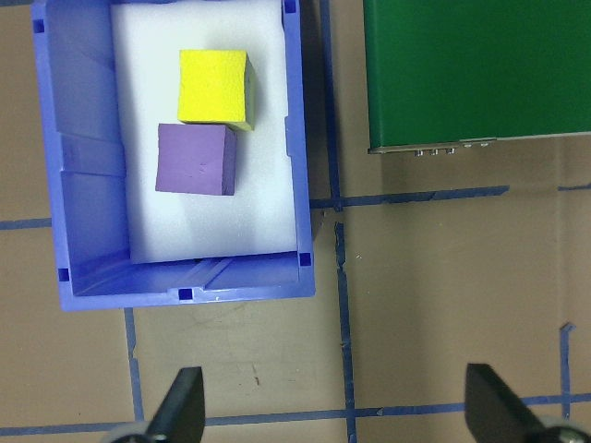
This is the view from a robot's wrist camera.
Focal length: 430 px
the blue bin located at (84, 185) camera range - 0.366 m
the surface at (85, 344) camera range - 0.487 m
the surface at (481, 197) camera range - 0.458 m
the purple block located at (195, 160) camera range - 0.370 m
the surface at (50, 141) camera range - 0.331 m
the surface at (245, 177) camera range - 0.435 m
